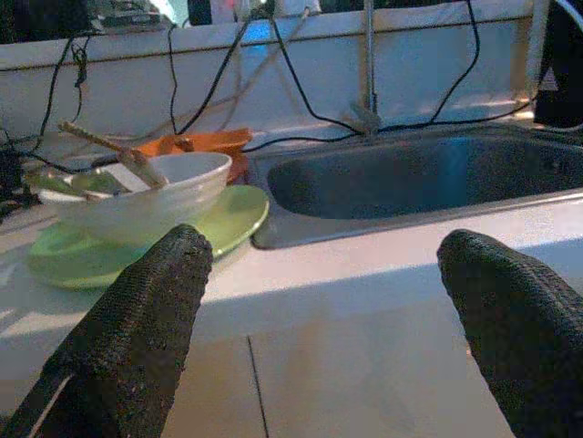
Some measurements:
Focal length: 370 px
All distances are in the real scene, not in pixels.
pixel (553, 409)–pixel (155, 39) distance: 72.4 centimetres
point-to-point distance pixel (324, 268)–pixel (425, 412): 19.1 centimetres
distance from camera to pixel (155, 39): 63.1 centimetres
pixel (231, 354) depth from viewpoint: 28.5 centimetres
